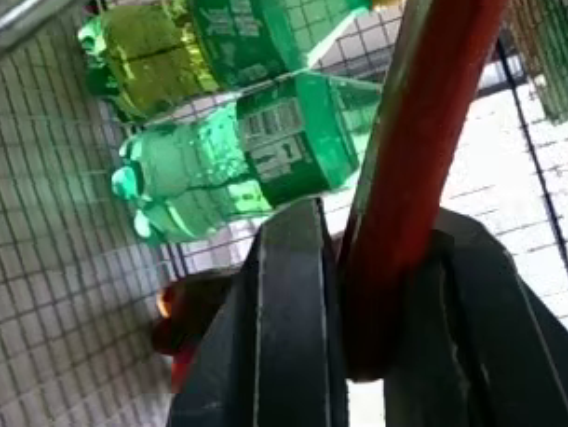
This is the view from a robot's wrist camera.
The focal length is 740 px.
<question>For this image, determine the depth of pixel <397, 209>. (Unit: cm)</question>
<answer>8 centimetres</answer>
<question>Which is closer to the camera if you compare pixel <138, 28> and pixel <45, 185>?</question>
<answer>pixel <45, 185></answer>
<question>Quick one: pixel <202, 241> or pixel <382, 342>, which is farther out from the camera?</question>
<answer>pixel <202, 241></answer>
<question>what depth is pixel <326, 135> at
(Unit: cm)</question>
<answer>34 centimetres</answer>
<question>Along the viewing direction, how far away is pixel <297, 137> (cm)?</question>
<answer>34 centimetres</answer>
